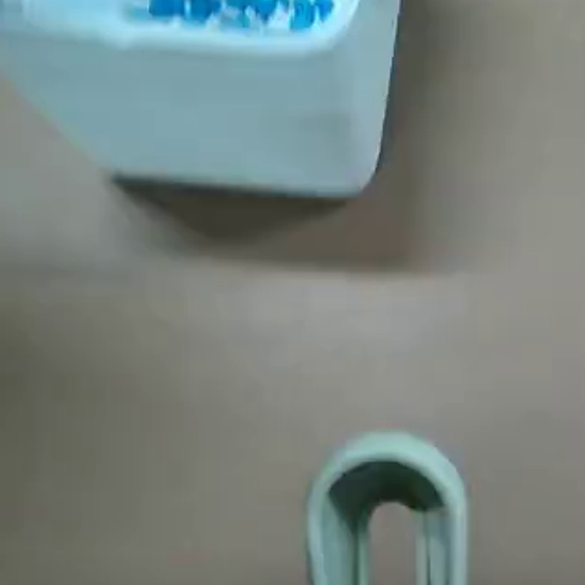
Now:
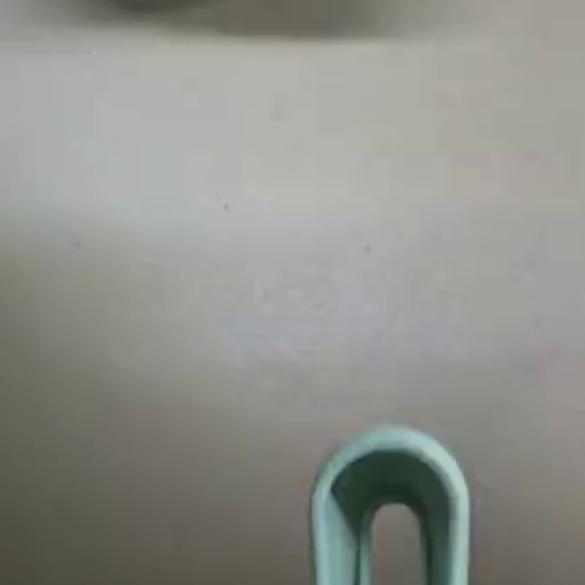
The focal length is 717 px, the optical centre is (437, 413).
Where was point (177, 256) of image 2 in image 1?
[256, 480]
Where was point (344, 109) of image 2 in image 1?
[399, 341]
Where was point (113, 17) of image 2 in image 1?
[194, 246]
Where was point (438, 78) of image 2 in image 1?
[482, 312]
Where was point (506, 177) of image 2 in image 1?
[540, 410]
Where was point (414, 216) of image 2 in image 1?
[459, 446]
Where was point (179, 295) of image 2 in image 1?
[259, 515]
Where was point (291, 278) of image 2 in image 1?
hidden
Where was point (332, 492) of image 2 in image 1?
moved
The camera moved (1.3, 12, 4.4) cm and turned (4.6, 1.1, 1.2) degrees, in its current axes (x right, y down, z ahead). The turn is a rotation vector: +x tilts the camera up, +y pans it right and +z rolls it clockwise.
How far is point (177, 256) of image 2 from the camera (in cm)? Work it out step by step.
Same point in image 1: (256, 480)
Lens distortion: small
With the camera's turn undone = (256, 480) rotated by (-4.6, -1.1, -1.2) degrees = (241, 543)
Parallax in y = 543 - 256 = 287 px
Pixels from centre = 543 - 413 = 130 px
Depth = (focal length * move down - pixels from centre * move ahead) / parallax = (717 * 12 - 130 * 4.4) / 287 = (8604 - 572) / 287 = 8032 / 287 = 28.0 cm
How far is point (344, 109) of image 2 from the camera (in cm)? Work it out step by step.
Same point in image 1: (399, 341)
Lens distortion: small
With the camera's turn undone = (399, 341) rotated by (-4.6, -1.1, -1.2) degrees = (384, 400)
Parallax in y = 400 - 109 = 291 px
Pixels from centre = 400 - 413 = -13 px
Depth = (focal length * move down - pixels from centre * move ahead) / parallax = (717 * 12 - (-13) * 4.4) / 291 = (8604 - (-57.2)) / 291 = 8661.2 / 291 = 29.8 cm
